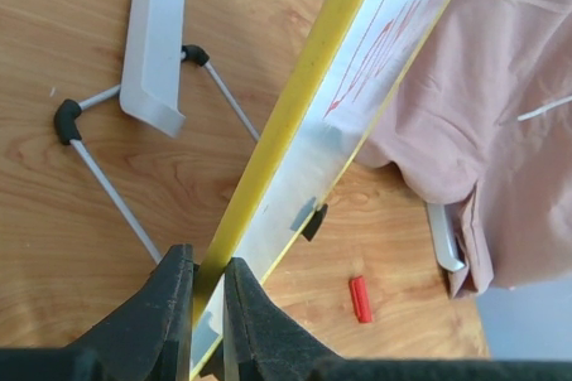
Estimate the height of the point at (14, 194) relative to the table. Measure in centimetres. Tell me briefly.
Its height is 0.0 centimeters.
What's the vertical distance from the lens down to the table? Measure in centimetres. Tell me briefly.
The camera is at 22.0 centimeters.
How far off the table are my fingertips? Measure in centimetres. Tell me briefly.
I'd estimate 12.5 centimeters.
